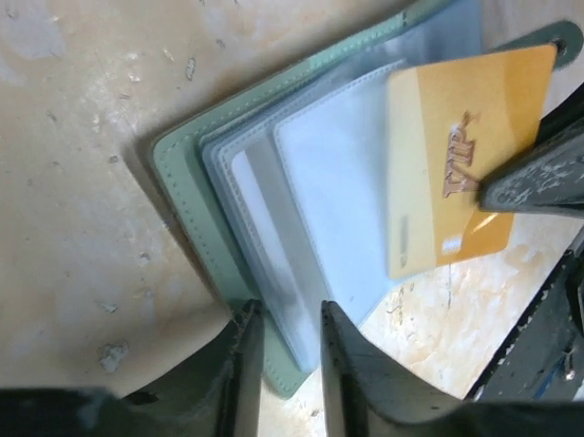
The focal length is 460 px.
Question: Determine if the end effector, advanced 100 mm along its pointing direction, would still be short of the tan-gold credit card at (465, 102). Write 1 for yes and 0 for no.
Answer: 0

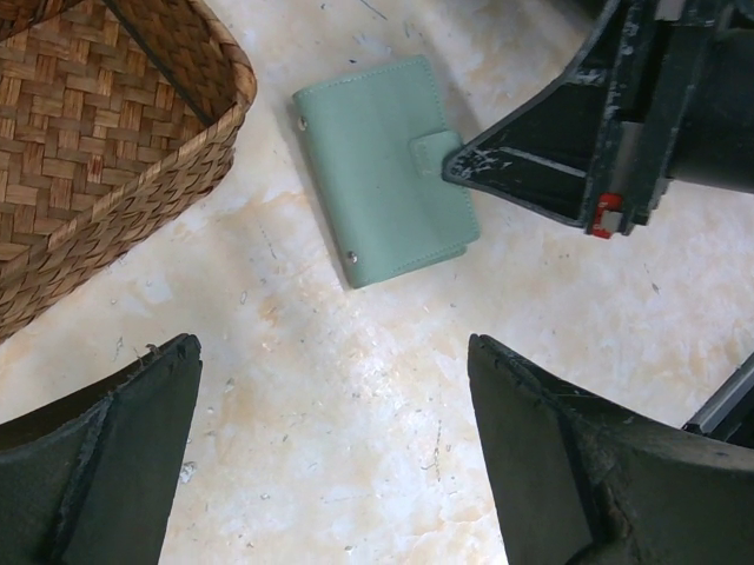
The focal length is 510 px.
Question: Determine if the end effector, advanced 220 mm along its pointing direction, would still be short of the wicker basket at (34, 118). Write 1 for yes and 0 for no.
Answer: 0

